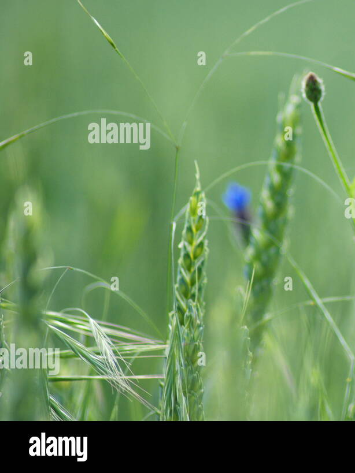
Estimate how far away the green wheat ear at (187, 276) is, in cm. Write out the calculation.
Edge pixels: (195, 164), (187, 420)
True size ≈ 9.4 cm
Size in pixels = √((195 - 187)² + (420 - 164)²) = 256 px
Focal length ≈ 2760 px
Distance from the camera = focal length × true size / size in pixels = 2760 × 9.4 / 256 = 101.3 cm
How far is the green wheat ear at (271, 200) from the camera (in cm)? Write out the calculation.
Edge pixels: (301, 94), (247, 333)
True size ≈ 9.7 cm
Size in pixels = √((301 - 247)² + (333 - 94)²) = 245 px
Distance from the camera = focal length × true size / size in pixels = 2760 × 9.7 / 245 = 109.3 cm
